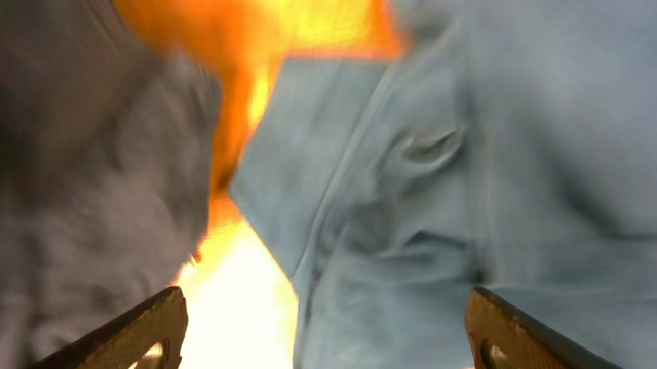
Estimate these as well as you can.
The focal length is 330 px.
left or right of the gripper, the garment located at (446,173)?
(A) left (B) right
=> (B) right
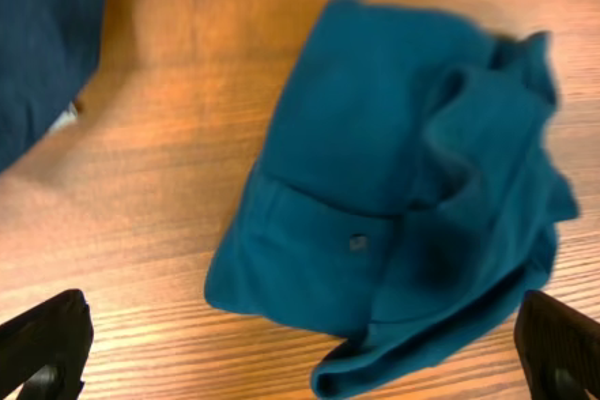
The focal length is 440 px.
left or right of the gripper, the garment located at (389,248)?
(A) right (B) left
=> (A) right
